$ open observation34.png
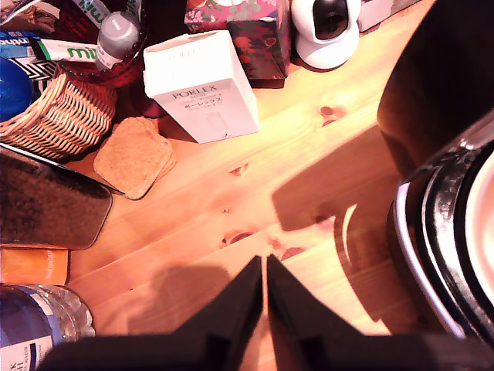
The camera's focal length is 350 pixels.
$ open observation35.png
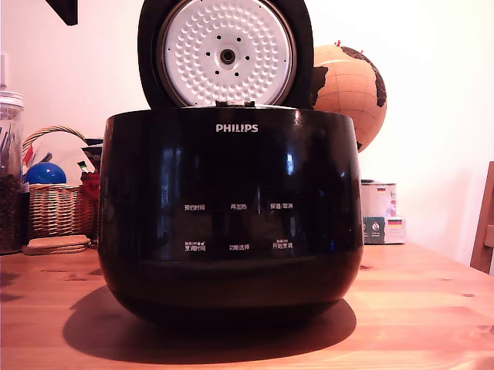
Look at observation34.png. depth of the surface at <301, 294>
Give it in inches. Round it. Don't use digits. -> four inches
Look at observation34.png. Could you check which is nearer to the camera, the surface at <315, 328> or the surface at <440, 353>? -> the surface at <440, 353>
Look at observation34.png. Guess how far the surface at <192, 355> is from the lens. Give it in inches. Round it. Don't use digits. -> two inches
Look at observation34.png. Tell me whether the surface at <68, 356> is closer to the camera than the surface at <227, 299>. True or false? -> true
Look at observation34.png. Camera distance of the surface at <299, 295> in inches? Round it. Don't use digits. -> four inches
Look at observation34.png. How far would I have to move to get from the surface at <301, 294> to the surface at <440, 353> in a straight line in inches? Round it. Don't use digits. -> two inches
